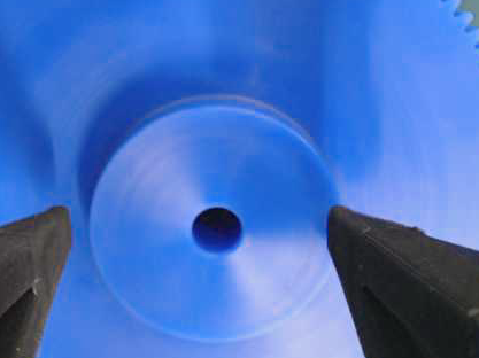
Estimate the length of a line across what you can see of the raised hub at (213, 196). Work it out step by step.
True span ≈ 6.2 cm
Endpoints: (199, 338), (224, 96)
Span in the image = √((224 - 199)² + (338 - 96)²) = 243 px
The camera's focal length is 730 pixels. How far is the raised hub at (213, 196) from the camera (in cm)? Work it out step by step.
Depth = focal length · true span / span in the image = 730 · 6.2 / 243 = 18.6 cm
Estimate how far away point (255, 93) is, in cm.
17.7
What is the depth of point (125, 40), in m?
0.17
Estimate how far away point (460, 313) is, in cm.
9.8
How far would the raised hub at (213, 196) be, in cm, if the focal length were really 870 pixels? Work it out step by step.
Depth = focal length · true span / span in the image = 870 · 6.2 / 243 = 22.2 cm
